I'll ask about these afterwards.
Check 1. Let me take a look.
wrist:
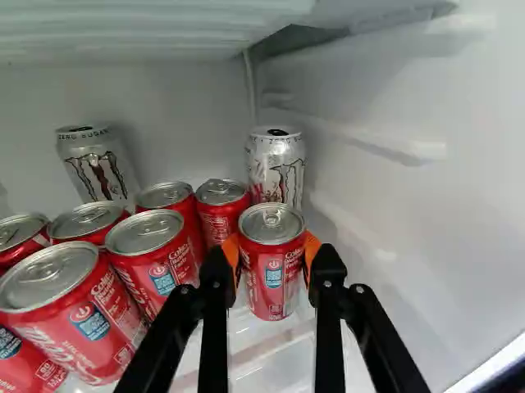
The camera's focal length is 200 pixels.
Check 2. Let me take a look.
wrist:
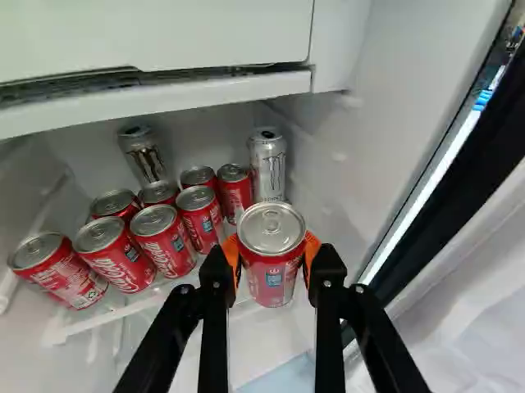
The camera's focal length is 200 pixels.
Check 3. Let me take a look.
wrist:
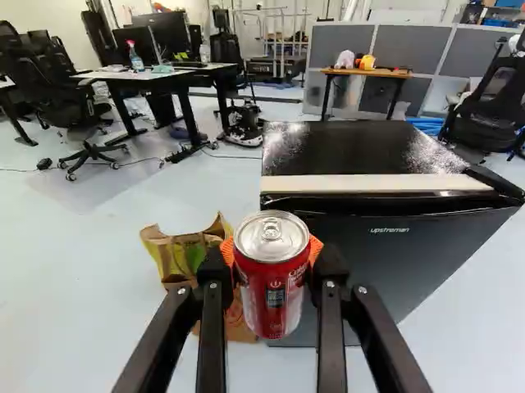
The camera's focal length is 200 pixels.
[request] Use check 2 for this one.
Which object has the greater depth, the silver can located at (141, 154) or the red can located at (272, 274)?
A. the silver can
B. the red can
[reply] A.
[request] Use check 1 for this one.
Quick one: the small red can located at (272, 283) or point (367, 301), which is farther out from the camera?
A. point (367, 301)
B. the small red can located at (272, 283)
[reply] B.
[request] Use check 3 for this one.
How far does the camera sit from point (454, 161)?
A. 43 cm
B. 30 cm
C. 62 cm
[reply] A.
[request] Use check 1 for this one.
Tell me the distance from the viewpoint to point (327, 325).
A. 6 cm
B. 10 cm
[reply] B.
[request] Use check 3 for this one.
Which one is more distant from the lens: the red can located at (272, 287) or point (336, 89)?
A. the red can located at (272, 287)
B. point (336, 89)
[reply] B.
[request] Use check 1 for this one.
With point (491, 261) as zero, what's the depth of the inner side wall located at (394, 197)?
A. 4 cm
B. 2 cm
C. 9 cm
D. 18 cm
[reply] A.
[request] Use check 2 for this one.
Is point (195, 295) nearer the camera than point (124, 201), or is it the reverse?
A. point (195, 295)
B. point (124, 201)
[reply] A.
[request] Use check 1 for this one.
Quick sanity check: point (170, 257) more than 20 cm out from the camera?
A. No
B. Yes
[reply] A.
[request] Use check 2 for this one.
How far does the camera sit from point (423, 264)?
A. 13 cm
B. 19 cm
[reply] B.
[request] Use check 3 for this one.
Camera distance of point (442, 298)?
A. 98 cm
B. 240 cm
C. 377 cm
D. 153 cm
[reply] A.
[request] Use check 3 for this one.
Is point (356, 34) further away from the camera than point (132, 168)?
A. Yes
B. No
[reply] A.
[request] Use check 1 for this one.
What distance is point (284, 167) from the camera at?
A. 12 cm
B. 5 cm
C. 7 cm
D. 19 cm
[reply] D.
